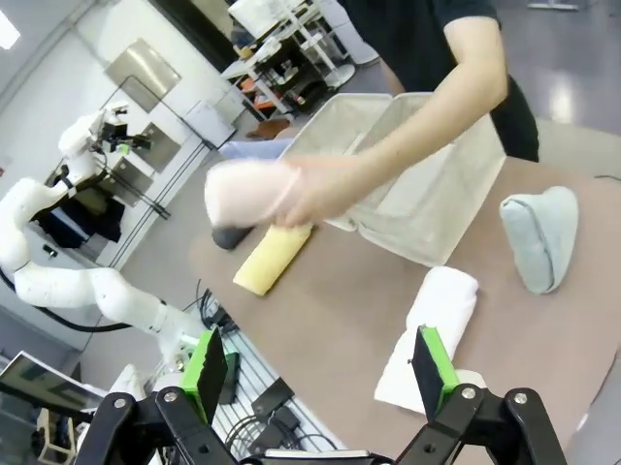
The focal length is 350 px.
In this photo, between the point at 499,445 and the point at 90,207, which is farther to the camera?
the point at 90,207

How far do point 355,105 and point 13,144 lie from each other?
13.865 ft

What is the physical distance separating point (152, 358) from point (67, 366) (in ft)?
7.365

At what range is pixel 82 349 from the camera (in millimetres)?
3919

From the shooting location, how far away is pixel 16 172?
3034 millimetres

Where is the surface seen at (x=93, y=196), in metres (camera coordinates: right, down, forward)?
(-2.521, -0.527, 3.523)

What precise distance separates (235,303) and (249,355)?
182 mm

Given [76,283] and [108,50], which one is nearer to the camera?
[76,283]

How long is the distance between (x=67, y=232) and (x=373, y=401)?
13.585ft

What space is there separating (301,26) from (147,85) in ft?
6.649

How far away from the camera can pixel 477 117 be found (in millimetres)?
444

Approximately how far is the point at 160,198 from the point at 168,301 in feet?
5.883

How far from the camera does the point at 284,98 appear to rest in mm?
3259

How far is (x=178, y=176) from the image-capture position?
166.78 inches

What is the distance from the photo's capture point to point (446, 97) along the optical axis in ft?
1.412

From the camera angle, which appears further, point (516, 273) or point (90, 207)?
point (90, 207)

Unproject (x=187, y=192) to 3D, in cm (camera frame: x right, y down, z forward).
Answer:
(-150.4, -60.1, 408.6)

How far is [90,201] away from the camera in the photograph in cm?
350.0

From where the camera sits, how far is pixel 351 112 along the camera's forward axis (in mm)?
863

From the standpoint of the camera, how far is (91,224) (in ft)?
11.648

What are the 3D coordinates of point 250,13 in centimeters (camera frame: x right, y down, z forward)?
(-53.0, -200.0, 260.0)

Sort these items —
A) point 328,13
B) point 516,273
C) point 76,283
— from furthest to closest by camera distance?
point 328,13
point 76,283
point 516,273

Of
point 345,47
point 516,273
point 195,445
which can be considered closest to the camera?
point 195,445
